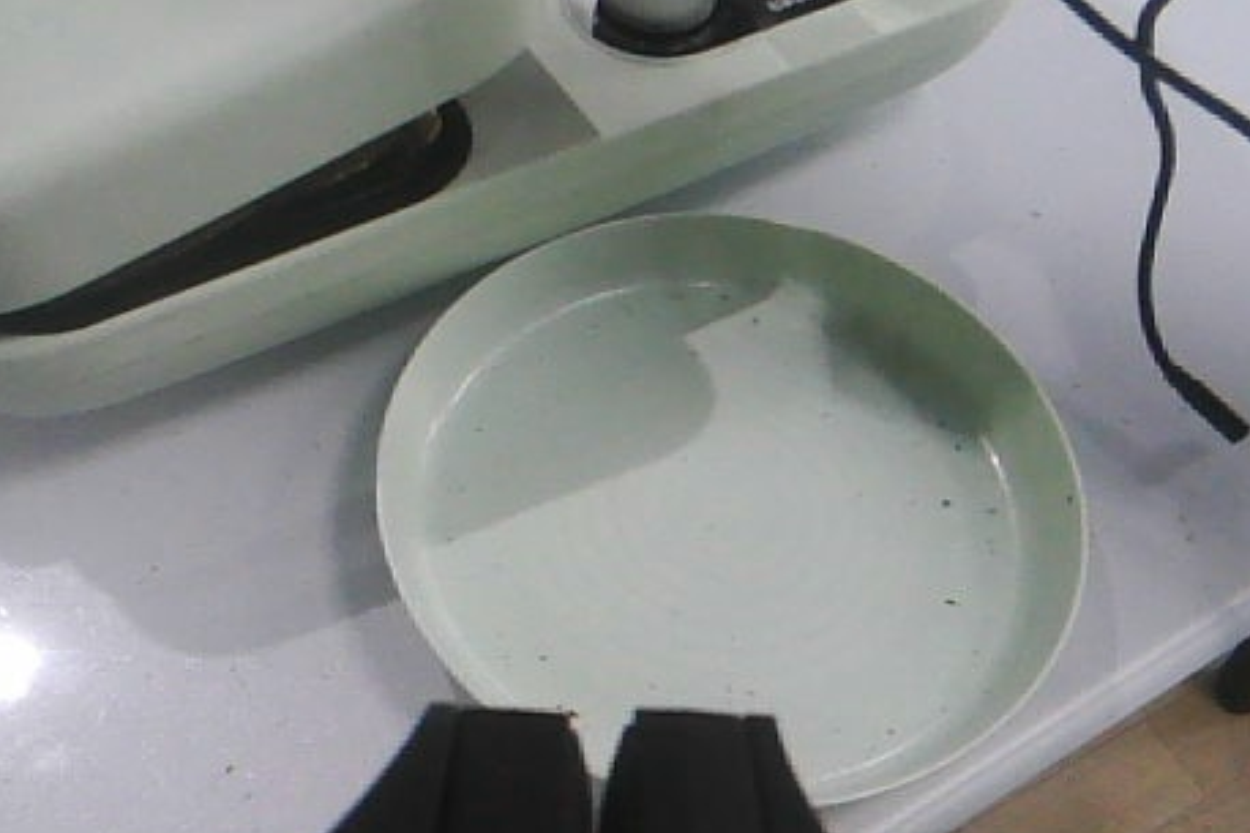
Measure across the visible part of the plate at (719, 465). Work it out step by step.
Physical size ≈ 18.3 cm
Edge pixels: (381, 459), (1082, 547)
Size in the image = √((1082 - 381)² + (547 - 459)²) = 707 px
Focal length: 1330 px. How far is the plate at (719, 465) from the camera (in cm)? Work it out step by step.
Depth = focal length × physical size / size in the image = 1330 × 18.3 / 707 = 34.4 cm
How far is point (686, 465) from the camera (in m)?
0.368
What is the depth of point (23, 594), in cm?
34.1
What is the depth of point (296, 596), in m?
0.344
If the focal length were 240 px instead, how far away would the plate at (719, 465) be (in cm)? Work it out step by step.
Depth = focal length × physical size / size in the image = 240 × 18.3 / 707 = 6.2 cm
